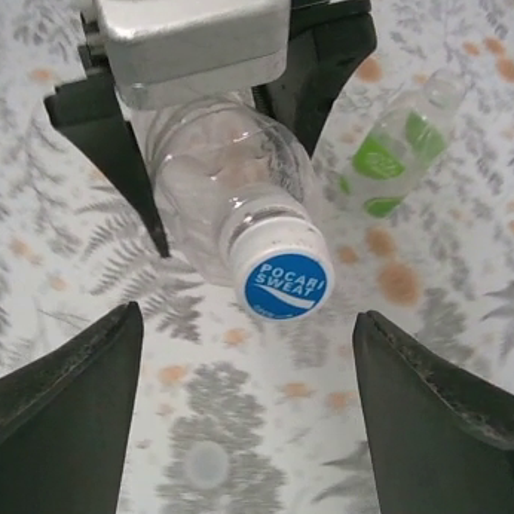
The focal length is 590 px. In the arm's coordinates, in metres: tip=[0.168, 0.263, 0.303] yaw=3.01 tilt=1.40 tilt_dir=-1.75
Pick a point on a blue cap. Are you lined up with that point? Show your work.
Blue cap: at (287, 284)
Spot straight below the gripper: (136, 483)
Error right in the picture ≈ 0.015 m
Error up in the picture ≈ 0.017 m
Picture right, in the arm's axes = (cos(yaw), sin(yaw)) = (cos(3.01), sin(3.01)) = (-0.991, 0.131)
Picture up, in the arm's axes = (-sin(yaw), cos(yaw)) = (-0.131, -0.991)
Move = error right × picture right + error up × picture up = 0.015 × (-0.991, 0.131) + 0.017 × (-0.131, -0.991) = (-0.017, -0.015) m
Goal = tip + move = (0.168, 0.263) + (-0.017, -0.015) = (0.151, 0.248) m
Distance to move = √((-0.017)² + (-0.015)²) = 0.023 m
Lined up (within 0.02 m)? 0.023 ≥ 0.02, so no
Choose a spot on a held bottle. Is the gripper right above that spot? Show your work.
Held bottle: at (395, 155)
Spot straight below the gripper: (136, 483)
Error right in the picture ≈ 0.168 m
Error up in the picture ≈ 0.234 m
Picture right, in the arm's axes = (cos(yaw), sin(yaw)) = (cos(3.01), sin(3.01)) = (-0.991, 0.131)
Picture up, in the arm's axes = (-sin(yaw), cos(yaw)) = (-0.131, -0.991)
Move = error right × picture right + error up × picture up = 0.168 × (-0.991, 0.131) + 0.234 × (-0.131, -0.991) = (-0.197, -0.210) m
Goal = tip + move = (0.168, 0.263) + (-0.197, -0.210) = (-0.029, 0.053) m
Distance to move = √((-0.197)² + (-0.210)²) = 0.288 m
Lined up (within 0.02 m)? 0.288 ≥ 0.02, so no
